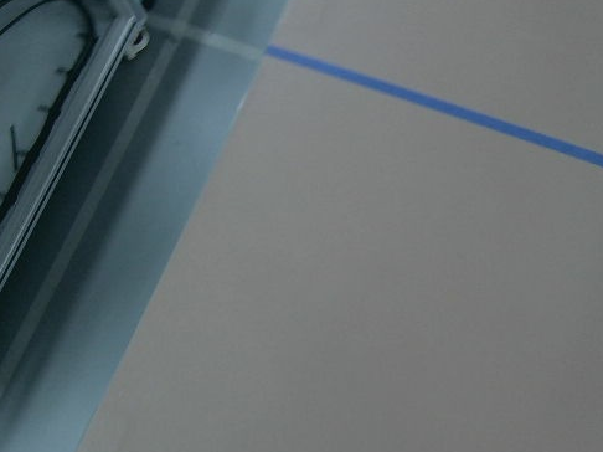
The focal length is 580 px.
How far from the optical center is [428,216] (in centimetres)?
44.4

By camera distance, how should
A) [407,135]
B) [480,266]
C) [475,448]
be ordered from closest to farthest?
[475,448] → [480,266] → [407,135]

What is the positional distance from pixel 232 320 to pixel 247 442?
0.089 m

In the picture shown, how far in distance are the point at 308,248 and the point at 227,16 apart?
1084 mm

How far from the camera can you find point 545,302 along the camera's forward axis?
42.2cm

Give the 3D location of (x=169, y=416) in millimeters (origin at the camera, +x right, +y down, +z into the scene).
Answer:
(-98, 141, 419)

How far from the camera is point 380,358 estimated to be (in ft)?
1.377

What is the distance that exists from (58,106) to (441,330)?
892mm

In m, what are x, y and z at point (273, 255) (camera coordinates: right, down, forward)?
(-0.022, 0.023, 0.444)

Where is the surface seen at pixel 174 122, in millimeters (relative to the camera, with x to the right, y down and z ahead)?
(-291, -237, 1319)

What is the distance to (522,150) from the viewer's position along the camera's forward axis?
0.452m

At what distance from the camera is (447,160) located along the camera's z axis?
45.4 centimetres

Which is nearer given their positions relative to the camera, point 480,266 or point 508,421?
point 508,421

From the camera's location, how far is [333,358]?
16.62 inches

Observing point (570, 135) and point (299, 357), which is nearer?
point (299, 357)

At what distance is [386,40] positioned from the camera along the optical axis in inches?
19.03

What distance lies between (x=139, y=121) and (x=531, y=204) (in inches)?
41.83

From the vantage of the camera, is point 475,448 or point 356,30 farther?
point 356,30

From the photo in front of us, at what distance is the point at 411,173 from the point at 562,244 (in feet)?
0.403

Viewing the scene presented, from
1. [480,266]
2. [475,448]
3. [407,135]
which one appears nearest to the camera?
[475,448]

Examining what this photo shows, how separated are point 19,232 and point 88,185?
0.336 m

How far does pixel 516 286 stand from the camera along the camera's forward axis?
426 millimetres

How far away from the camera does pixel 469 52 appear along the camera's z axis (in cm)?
47.5
